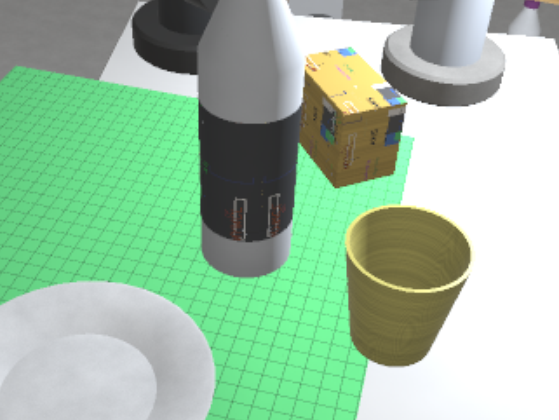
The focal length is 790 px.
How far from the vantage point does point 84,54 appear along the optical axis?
280.5 centimetres

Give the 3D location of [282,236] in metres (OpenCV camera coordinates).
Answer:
(0.003, 0.021, 0.635)

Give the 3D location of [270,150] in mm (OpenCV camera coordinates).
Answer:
(-6, -42, 567)

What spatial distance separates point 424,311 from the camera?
52.7cm

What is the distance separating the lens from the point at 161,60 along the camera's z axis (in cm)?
88.3

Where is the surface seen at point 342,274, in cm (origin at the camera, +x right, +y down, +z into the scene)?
(5.2, 5.4, 65.3)

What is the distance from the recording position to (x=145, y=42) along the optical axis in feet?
2.901

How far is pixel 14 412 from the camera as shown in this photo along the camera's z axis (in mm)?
529

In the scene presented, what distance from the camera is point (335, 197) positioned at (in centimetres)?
73.1

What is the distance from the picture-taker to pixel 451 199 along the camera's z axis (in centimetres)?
74.0

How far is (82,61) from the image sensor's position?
9.078 feet

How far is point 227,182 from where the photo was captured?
0.585 m
